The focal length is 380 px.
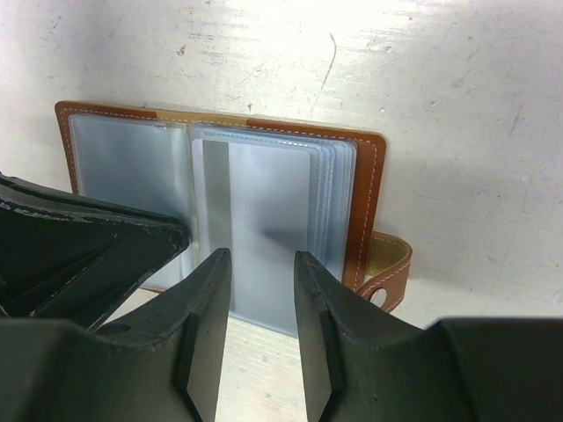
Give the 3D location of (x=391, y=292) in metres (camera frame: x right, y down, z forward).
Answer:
(0.042, 0.031, 0.149)

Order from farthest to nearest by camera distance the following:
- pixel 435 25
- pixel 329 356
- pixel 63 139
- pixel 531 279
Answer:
pixel 63 139 → pixel 531 279 → pixel 435 25 → pixel 329 356

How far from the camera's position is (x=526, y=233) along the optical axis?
0.15 meters

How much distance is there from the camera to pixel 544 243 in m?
0.15

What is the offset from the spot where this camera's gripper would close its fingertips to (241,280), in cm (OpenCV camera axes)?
(-1.1, 1.5, 3.2)

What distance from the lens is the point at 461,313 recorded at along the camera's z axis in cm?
16.7

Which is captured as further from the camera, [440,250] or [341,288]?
[440,250]

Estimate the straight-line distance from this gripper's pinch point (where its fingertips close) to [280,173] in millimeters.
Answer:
35

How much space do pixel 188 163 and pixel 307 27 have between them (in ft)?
0.25

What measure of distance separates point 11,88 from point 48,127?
29mm

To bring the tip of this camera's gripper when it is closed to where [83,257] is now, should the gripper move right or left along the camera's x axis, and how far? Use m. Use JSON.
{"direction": "left", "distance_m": 0.073}

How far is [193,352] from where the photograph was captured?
0.07 metres

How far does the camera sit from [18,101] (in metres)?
0.20

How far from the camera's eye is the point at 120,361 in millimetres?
44

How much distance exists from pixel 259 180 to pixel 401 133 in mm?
59

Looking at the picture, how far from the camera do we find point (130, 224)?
0.16m

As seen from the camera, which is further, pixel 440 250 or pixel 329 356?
pixel 440 250

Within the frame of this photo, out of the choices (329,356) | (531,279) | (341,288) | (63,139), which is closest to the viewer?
(329,356)

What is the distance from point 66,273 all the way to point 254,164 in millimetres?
87

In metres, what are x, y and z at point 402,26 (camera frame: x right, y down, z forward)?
(0.042, -0.065, 0.134)

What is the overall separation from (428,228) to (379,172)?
31mm

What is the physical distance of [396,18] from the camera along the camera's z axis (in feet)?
0.44

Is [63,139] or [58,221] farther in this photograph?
[63,139]

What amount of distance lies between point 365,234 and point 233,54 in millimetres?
93

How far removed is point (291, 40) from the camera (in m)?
0.15

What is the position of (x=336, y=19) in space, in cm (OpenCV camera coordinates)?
(2.0, -7.0, 14.0)

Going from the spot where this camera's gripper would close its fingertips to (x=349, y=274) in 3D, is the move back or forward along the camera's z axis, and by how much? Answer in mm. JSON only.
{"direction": "forward", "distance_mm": 20}
